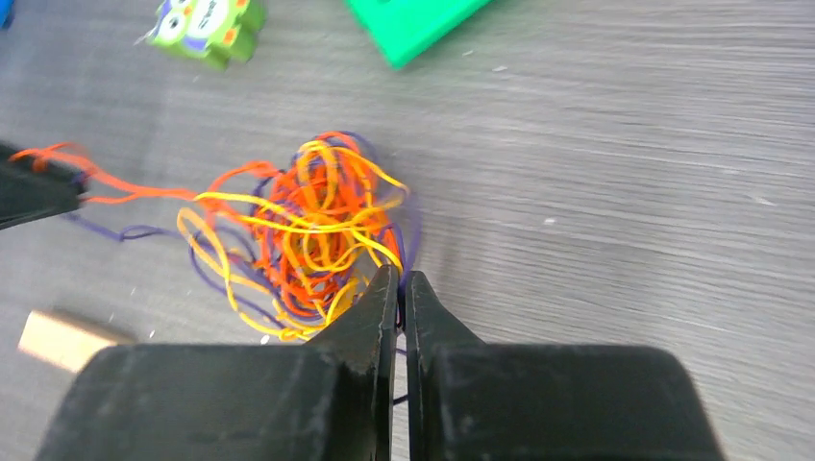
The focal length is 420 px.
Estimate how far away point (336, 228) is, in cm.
18.2
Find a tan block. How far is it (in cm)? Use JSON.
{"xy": [63, 340], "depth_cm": 25.9}
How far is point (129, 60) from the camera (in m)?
0.301
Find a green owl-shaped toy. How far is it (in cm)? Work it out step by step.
Pixel: (205, 31)
Endpoints: (149, 34), (255, 34)
Apparent size = 255 - 149 = 106 px
Physical size ≈ 7.3 cm
Depth = focal length * physical size / apparent size = 420 * 7.3 / 106 = 28.9 cm
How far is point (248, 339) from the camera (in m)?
0.244
